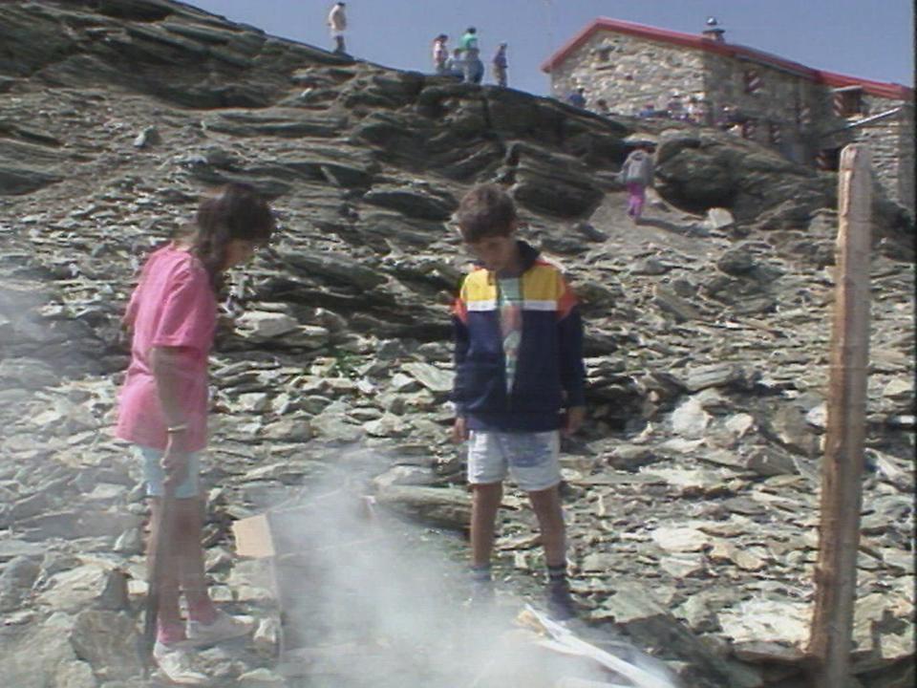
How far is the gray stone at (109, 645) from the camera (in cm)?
309.2
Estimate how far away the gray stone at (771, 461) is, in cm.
606.6
